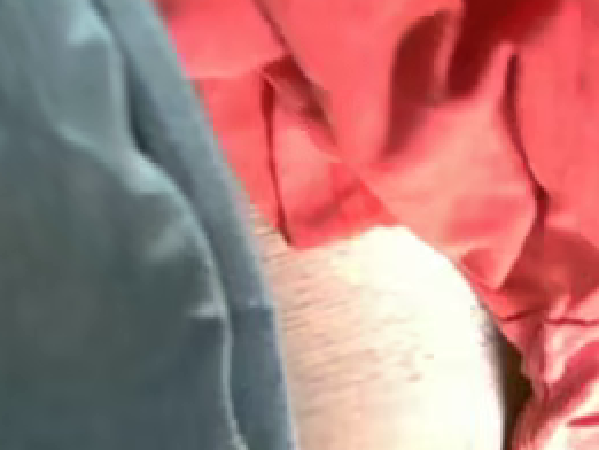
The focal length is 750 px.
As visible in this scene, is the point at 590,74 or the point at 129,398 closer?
the point at 590,74

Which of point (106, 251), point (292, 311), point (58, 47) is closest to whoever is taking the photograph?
point (58, 47)

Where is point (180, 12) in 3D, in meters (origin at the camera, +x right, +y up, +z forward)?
(-0.019, 0.033, 0.120)

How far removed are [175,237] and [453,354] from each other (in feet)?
0.34

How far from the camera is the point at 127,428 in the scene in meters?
0.17

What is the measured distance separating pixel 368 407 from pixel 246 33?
0.436 feet

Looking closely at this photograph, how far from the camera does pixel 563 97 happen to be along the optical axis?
13.0cm

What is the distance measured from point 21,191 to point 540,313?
12.0 centimetres

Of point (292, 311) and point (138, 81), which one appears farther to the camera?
point (292, 311)

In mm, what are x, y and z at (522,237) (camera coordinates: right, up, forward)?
(48, -3, 163)

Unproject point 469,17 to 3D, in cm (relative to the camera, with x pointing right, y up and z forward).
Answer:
(2.8, 3.4, 12.4)

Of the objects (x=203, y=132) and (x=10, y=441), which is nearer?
(x=203, y=132)

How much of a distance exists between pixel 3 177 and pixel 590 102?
0.350ft

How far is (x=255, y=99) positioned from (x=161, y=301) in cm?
4.6

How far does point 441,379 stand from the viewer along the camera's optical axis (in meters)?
0.23

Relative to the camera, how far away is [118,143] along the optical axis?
0.14m

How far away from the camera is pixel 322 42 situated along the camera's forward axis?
0.12 meters

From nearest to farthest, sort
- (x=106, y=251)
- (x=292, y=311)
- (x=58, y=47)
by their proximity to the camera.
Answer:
(x=58, y=47) → (x=106, y=251) → (x=292, y=311)

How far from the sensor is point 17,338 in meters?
0.16

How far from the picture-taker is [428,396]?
0.746ft

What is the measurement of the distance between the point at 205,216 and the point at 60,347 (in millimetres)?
45

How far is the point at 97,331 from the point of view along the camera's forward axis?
158 mm

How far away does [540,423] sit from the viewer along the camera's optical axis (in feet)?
0.75
